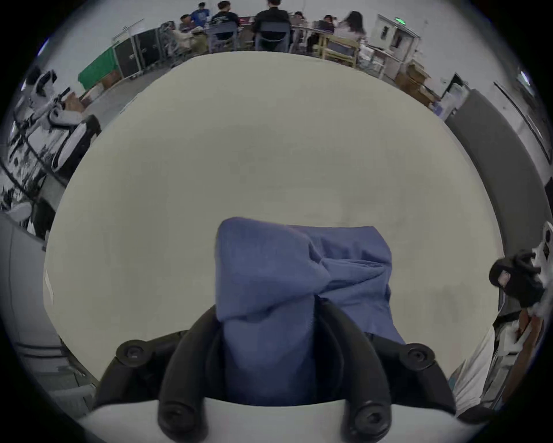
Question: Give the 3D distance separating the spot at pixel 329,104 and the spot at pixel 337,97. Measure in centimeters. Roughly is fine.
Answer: Approximately 7 centimeters.

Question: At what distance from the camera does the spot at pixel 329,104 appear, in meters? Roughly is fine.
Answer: Approximately 0.37 meters.

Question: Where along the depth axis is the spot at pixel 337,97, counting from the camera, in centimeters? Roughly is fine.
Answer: Approximately 39 centimeters.

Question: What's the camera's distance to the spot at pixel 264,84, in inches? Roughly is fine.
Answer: Approximately 15 inches.

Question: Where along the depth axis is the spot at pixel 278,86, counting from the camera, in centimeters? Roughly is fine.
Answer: Approximately 38 centimeters.

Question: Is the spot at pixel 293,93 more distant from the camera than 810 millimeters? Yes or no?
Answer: No.

